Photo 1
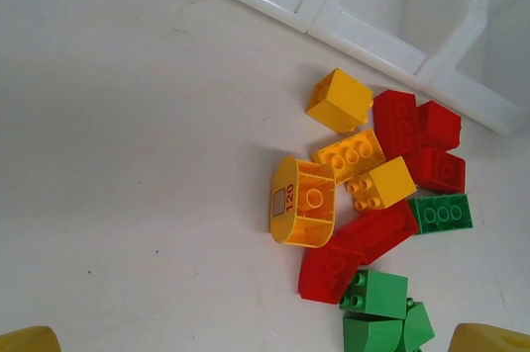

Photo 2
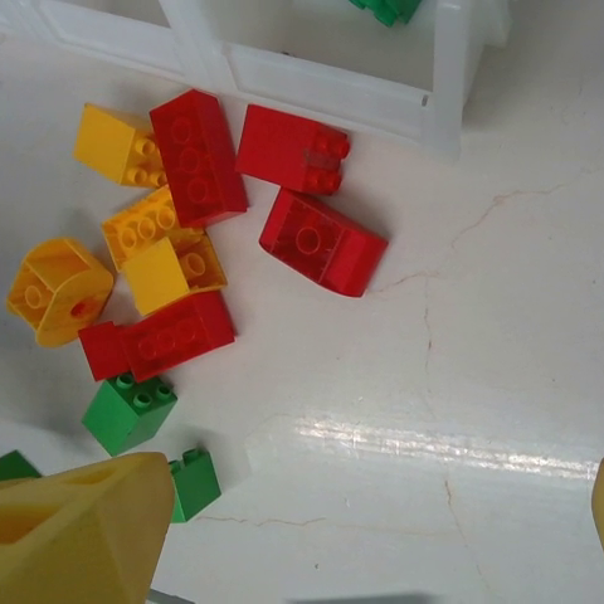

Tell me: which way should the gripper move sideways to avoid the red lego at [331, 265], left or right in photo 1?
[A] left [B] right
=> A
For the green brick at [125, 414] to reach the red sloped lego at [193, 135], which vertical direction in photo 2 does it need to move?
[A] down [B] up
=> B
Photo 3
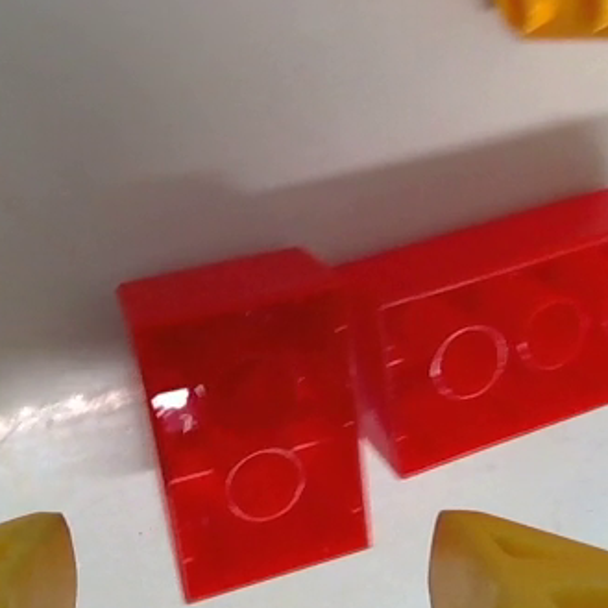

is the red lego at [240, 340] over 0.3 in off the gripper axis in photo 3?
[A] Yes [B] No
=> A
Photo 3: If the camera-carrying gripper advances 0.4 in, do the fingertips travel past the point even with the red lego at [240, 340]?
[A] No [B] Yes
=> A
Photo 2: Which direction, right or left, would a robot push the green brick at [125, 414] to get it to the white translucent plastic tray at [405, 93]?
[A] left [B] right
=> B
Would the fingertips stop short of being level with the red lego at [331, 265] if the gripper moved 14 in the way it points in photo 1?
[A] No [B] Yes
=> A
